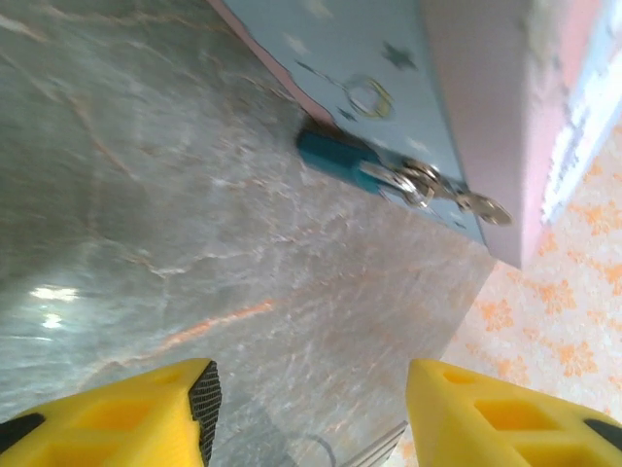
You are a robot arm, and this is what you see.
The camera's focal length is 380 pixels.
Question: Which would the camera see as farther away: the padlock at <335, 157> or the spot at <282, 383>? Answer in a sentence.
Answer: Of the padlock at <335, 157> and the spot at <282, 383>, the camera is farther from the spot at <282, 383>.

Question: Give the depth of the spot at <407, 166> relative to the camera. Answer in cm. Roughly is fine. Answer in a sentence.
Answer: Seen from the camera, the spot at <407, 166> lies at a depth of 11 cm.

Question: How far away does the spot at <204, 39> sit from the point where this was shot? Answer in cm. Roughly is fine. Answer in a sentence.
Answer: The spot at <204, 39> appears at a camera distance of 9 cm.

Question: Under 20 cm from the camera, the spot at <343, 46>? Answer yes or no.
Answer: Yes

Question: Could you tell me how far apart the padlock at <335, 157> and the spot at <282, 383> really are? Answer in cm. Roughly is fine. Answer in a sentence.
Answer: From the padlock at <335, 157> to the spot at <282, 383> it is 14 cm.

Question: Guess how far the spot at <437, 419> is from the lens. Answer in cm. Roughly is fine. Answer in a sentence.
Answer: The camera sees the spot at <437, 419> at a depth of 7 cm.

Question: Give the depth of the spot at <120, 347> relative to the camera. Answer in cm. Roughly is fine. Answer in a sentence.
Answer: From where the picture was taken, the spot at <120, 347> is about 12 cm away.

